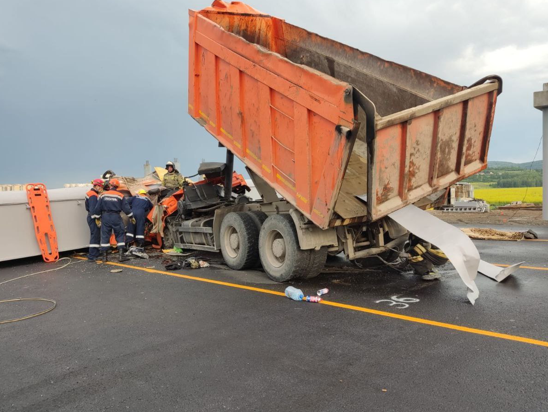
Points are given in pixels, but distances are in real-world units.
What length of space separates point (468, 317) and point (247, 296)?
2.48m

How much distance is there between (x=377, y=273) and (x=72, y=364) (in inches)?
163

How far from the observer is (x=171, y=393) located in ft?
9.13

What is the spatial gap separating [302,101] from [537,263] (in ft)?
14.6

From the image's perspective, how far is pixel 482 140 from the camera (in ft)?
18.5

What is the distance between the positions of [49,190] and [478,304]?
857cm

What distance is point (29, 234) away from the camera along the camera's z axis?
851cm

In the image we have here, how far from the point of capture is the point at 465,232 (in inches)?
385

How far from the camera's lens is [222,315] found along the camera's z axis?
14.5 feet

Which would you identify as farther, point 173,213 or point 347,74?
point 173,213

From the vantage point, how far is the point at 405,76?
596 cm

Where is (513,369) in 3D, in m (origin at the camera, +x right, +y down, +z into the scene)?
(1.67, 1.14, 2.88)

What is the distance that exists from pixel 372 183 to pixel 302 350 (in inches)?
80.2

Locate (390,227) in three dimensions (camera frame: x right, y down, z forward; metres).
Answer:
(1.56, 0.28, 5.49)

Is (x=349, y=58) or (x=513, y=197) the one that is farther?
(x=513, y=197)

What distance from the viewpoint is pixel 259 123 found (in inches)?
222

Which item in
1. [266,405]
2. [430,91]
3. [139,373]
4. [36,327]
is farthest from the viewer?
[430,91]

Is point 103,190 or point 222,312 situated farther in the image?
point 103,190

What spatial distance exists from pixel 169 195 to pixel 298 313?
217 inches

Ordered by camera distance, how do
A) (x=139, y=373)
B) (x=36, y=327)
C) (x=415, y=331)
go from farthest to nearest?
(x=36, y=327) → (x=415, y=331) → (x=139, y=373)

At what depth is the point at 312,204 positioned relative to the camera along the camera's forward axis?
15.9 feet

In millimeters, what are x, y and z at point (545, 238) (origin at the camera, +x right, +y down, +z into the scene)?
(5819, 684, 8815)

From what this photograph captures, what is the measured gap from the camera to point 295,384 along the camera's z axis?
9.28ft
